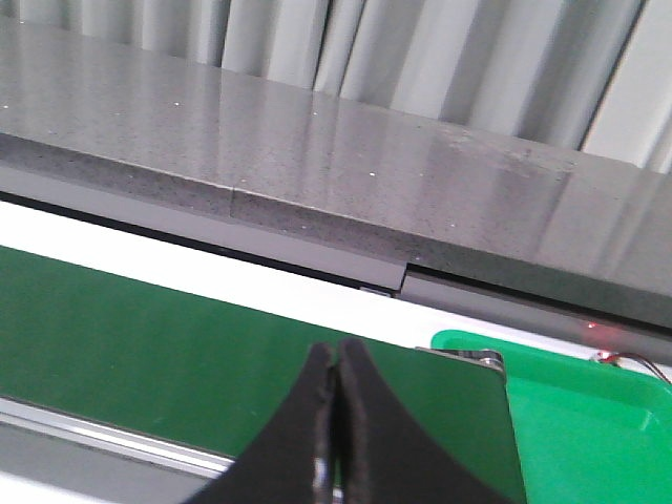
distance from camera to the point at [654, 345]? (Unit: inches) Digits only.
23.8
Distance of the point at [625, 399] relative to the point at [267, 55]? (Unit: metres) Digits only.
0.949
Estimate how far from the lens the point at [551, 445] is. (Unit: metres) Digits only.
0.463
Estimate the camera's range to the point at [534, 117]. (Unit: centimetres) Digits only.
109.9
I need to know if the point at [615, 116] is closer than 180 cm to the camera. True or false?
True
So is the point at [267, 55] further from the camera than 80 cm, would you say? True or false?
True
